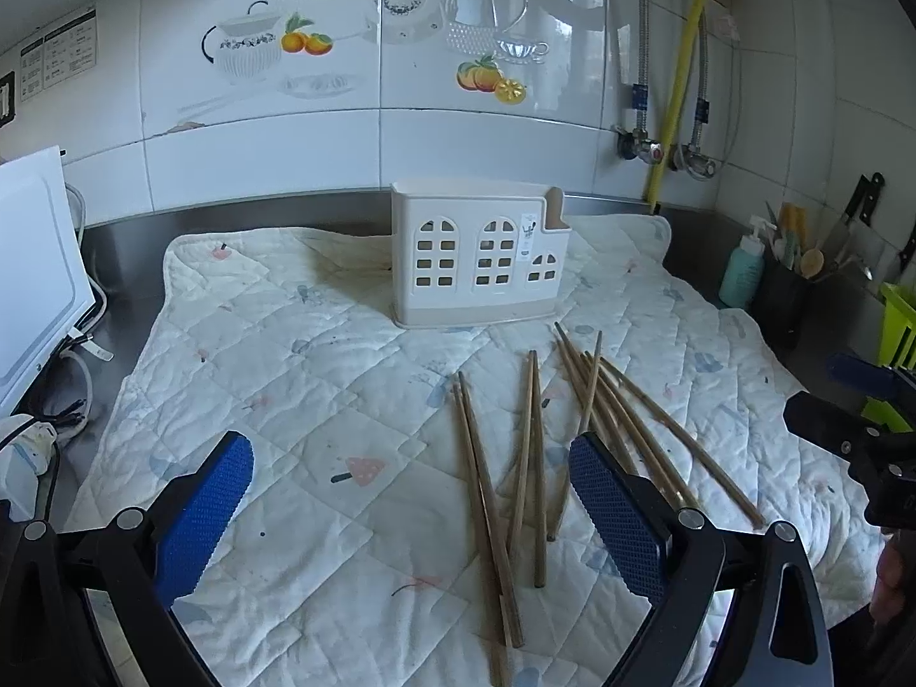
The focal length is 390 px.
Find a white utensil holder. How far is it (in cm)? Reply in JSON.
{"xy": [479, 250], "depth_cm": 37.9}
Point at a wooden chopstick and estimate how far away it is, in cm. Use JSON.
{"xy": [500, 560], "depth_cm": 19.3}
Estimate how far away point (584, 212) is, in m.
0.538
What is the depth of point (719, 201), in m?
0.572
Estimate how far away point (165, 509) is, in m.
0.066
